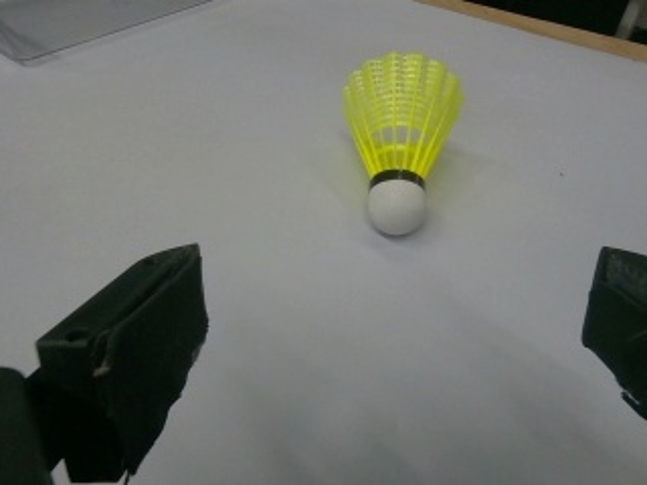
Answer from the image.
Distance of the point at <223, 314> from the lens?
~18.3 centimetres.
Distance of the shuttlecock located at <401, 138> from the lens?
~20.8 centimetres.
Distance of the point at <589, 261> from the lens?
~19.2 centimetres.
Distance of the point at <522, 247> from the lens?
~20.0 centimetres.
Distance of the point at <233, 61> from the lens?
~34.4 centimetres.
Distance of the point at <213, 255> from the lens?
~20.6 centimetres.
